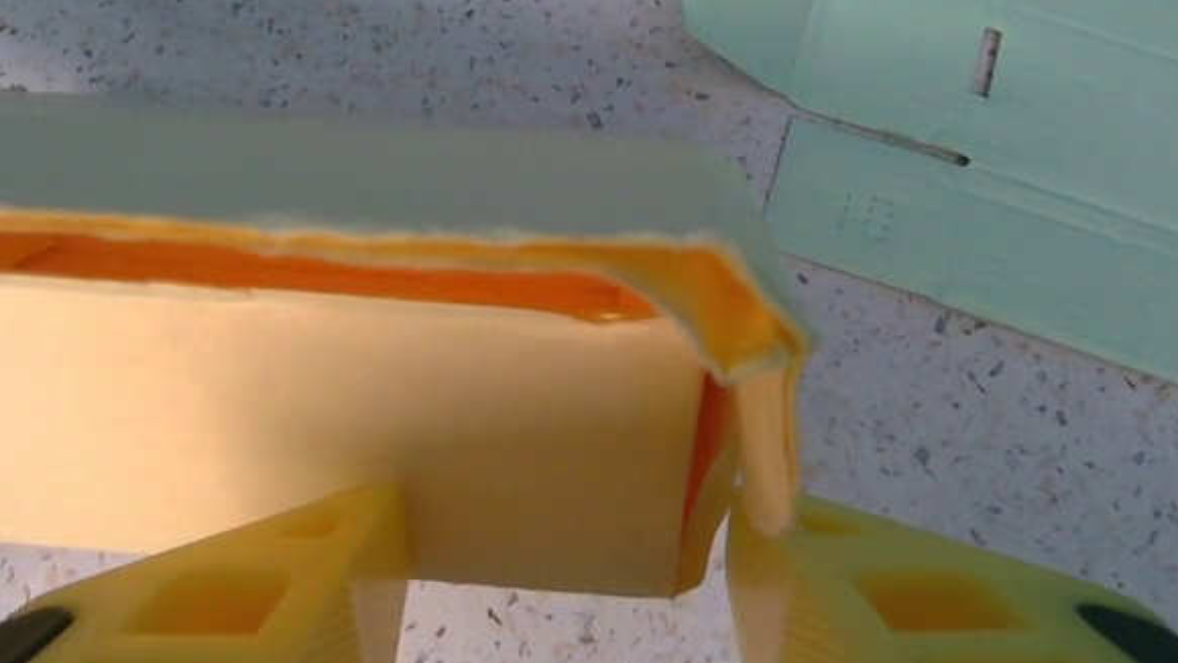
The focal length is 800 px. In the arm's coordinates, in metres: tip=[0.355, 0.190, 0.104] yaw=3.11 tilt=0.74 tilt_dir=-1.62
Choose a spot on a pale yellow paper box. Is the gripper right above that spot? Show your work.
Pale yellow paper box: pixel (188, 324)
Going straight down, the gripper lands at: (566, 525)
Error right in the image ≈ -0.041 m
Error up in the image ≈ 0.022 m
Image right, in the arm's axes = (cos(yaw), sin(yaw)) = (cos(3.11), sin(3.11)) = (-1.000, 0.032)
Image up, in the arm's axes = (-sin(yaw), cos(yaw)) = (-0.032, -1.000)
Move = error right · image right + error up · image up = -0.041 · (-1.000, 0.032) + 0.022 · (-0.032, -1.000) = (0.040, -0.023) m
Target = tip + move = (0.355, 0.190) + (0.040, -0.023) = (0.395, 0.167) m
Length of the move = √(0.040² + (-0.023)²) = 0.046 m
Lined up (within 0.02 m)? 0.046 ≥ 0.02, so no
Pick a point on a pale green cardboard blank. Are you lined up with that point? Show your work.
Pale green cardboard blank: pixel (1065, 236)
Going straight down, the gripper lands at: (566, 525)
Error right in the image ≈ 0.125 m
Error up in the image ≈ 0.060 m
Image right, in the arm's axes = (cos(yaw), sin(yaw)) = (cos(3.11), sin(3.11)) = (-1.000, 0.032)
Image up, in the arm's axes = (-sin(yaw), cos(yaw)) = (-0.032, -1.000)
Move = error right · image right + error up · image up = 0.125 · (-1.000, 0.032) + 0.060 · (-0.032, -1.000) = (-0.127, -0.056) m
Target = tip + move = (0.355, 0.190) + (-0.127, -0.056) = (0.228, 0.134) m
Length of the move = √((-0.127)² + (-0.056)²) = 0.139 m
Lined up (within 0.02 m)? 0.139 ≥ 0.02, so no
